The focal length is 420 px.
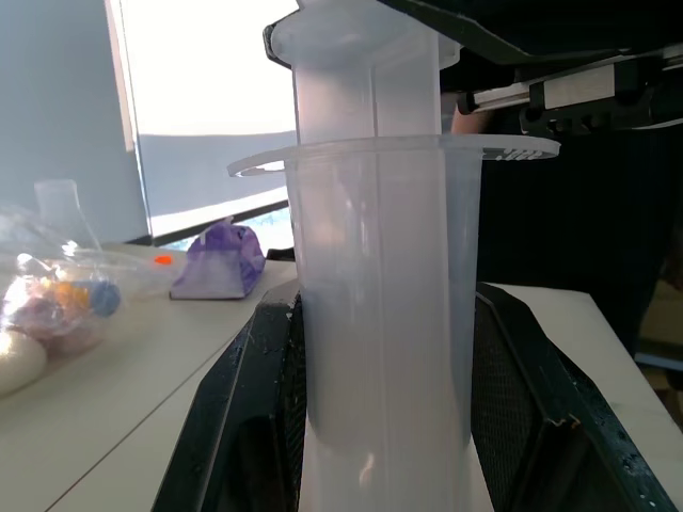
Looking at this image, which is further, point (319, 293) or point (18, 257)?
point (18, 257)

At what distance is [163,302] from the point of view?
52.3 cm

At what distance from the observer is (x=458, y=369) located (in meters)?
0.079

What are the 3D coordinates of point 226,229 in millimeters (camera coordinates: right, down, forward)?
(-159, -41, 578)

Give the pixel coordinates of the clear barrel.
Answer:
[375,321]

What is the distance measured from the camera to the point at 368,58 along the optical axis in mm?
74

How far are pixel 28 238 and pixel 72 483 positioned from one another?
13.86 inches

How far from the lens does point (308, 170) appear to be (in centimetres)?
7.4

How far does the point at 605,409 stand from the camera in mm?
60

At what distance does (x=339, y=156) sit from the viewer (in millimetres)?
70

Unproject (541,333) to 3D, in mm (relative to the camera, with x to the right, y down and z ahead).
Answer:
(33, 12, 70)

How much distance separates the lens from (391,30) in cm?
7.1

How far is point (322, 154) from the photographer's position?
0.071m

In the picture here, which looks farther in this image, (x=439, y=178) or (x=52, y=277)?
(x=52, y=277)

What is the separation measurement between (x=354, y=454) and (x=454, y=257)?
0.147 feet

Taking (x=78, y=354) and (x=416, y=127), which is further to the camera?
(x=78, y=354)

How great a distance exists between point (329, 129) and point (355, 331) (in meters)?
0.038
